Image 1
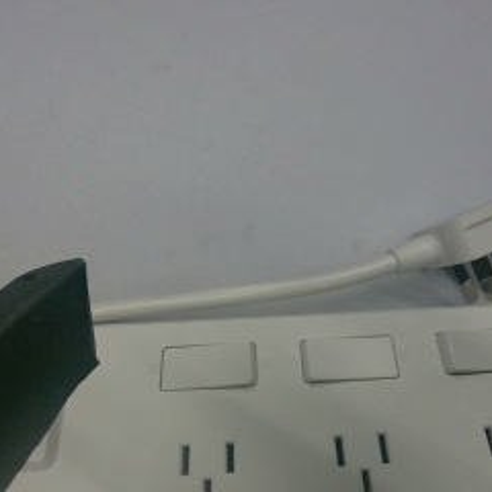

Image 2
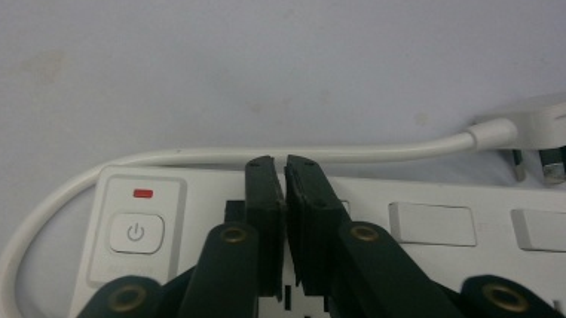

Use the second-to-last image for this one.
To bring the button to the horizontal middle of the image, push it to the left.
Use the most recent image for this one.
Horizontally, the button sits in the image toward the left.
